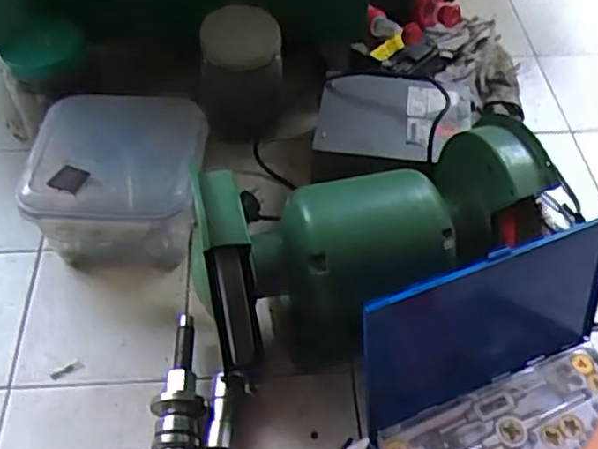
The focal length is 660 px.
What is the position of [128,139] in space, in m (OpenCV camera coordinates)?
(-0.218, -0.108, 0.837)

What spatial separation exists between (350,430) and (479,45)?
74.7 centimetres

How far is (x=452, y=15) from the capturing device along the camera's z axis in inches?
41.80

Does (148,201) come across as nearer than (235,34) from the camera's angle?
Yes

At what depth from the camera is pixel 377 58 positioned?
1.032m

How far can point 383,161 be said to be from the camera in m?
0.883

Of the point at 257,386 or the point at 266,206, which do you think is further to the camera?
the point at 266,206

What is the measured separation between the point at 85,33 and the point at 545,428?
79.0 centimetres

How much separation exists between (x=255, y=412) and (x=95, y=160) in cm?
36.2

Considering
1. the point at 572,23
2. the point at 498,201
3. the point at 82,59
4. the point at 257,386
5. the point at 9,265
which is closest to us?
the point at 498,201

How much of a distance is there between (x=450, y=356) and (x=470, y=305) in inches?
2.72

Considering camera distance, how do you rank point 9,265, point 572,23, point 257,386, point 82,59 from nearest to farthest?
point 257,386
point 9,265
point 82,59
point 572,23

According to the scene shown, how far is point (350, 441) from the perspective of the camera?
716mm

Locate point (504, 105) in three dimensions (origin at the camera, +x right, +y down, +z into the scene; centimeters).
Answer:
(33.9, -19.6, 108.0)

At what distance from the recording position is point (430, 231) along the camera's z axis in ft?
2.226

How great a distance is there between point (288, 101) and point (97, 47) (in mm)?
293

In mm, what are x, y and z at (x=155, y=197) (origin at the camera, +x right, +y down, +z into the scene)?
(-175, -33, 802)

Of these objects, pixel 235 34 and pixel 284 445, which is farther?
pixel 235 34

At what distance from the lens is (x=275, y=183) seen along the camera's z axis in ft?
3.173

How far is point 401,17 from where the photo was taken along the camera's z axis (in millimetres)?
1091

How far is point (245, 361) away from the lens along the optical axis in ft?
2.192

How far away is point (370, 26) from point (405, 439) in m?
0.652

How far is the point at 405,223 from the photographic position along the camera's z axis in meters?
0.688
